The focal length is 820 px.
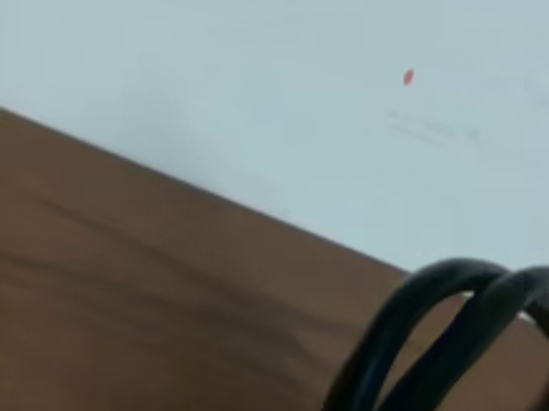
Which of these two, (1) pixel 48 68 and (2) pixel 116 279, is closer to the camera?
(2) pixel 116 279

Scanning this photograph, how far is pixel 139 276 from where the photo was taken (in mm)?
606

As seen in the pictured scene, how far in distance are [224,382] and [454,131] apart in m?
0.233

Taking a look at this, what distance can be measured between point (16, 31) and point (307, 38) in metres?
0.239

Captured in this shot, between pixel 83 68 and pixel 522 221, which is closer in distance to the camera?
pixel 522 221

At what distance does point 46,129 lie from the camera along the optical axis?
698 millimetres

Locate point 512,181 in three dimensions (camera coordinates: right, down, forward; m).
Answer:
(0.167, -0.016, 0.570)

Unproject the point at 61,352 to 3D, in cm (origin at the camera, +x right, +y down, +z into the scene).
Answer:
(-14.4, 9.9, 54.7)

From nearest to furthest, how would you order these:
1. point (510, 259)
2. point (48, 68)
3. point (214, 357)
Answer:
point (214, 357), point (510, 259), point (48, 68)

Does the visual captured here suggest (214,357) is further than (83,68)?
No

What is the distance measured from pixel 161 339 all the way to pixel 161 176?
165 mm

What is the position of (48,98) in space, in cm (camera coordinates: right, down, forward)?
(-18.4, -8.6, 67.6)

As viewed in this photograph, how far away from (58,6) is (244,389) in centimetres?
31.2

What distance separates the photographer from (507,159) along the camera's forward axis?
1.837ft

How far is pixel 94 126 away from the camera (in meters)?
0.680

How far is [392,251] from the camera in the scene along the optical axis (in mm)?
649

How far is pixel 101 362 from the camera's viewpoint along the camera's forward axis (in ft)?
1.793

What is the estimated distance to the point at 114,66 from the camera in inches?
24.86

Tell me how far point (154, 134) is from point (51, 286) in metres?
0.152

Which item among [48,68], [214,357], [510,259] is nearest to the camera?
[214,357]

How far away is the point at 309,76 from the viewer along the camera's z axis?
57.6 cm

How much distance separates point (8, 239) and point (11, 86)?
0.480 feet

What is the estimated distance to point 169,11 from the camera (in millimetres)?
583
